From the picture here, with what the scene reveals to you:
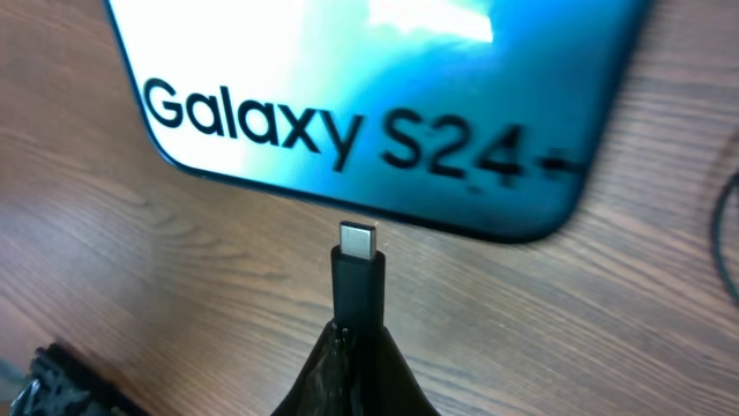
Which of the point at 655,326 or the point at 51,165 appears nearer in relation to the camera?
the point at 655,326

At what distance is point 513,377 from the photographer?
28.9 centimetres

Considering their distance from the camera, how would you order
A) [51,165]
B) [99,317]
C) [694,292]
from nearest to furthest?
[694,292] → [99,317] → [51,165]

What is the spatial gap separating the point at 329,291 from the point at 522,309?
0.527ft

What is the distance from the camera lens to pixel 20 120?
46.3 centimetres

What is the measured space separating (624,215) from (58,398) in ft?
1.858

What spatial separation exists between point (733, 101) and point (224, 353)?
460 millimetres

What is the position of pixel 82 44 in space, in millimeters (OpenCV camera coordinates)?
(-332, -190, 435)

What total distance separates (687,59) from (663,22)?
3.2 centimetres

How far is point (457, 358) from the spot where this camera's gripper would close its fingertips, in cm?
23.7

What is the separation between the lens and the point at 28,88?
46.0cm

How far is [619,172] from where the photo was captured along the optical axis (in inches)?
10.72

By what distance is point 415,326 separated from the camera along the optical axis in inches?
12.31

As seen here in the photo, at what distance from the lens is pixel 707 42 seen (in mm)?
259

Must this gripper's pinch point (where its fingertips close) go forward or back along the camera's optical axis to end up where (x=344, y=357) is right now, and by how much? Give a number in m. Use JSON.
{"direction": "back", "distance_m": 0.021}

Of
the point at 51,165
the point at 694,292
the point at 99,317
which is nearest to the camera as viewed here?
the point at 694,292

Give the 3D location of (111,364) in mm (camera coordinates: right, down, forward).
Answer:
(-281, 174, 409)

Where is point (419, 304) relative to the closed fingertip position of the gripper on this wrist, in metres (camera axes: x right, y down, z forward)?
(0.045, 0.047, 0.217)

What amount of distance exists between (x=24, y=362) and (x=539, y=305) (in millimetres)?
581

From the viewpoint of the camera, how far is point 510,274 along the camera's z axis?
0.958ft

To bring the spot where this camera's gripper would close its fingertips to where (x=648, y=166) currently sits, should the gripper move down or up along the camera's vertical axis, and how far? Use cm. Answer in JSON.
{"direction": "up", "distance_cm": 6.3}

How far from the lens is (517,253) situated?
0.955 ft

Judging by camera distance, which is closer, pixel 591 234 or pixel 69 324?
pixel 591 234

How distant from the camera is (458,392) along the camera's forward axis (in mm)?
301

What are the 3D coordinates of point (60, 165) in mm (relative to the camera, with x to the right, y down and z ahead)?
(-362, -48, 440)

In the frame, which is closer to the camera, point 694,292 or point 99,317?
point 694,292

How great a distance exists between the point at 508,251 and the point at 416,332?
101mm
